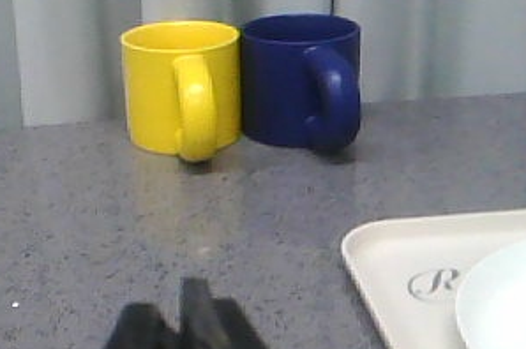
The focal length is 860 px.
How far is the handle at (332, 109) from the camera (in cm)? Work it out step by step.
True size ≈ 6.9 cm
Endpoints: (331, 49), (334, 150)
Size in the image = sqrt((334 - 331)^2 + (150 - 49)^2) = 101 px
Distance = focal length * true size / size in the image = 860 * 6.9 / 101 = 58.8 cm
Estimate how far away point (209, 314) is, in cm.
11.2
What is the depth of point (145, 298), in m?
0.451
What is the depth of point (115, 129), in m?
0.695
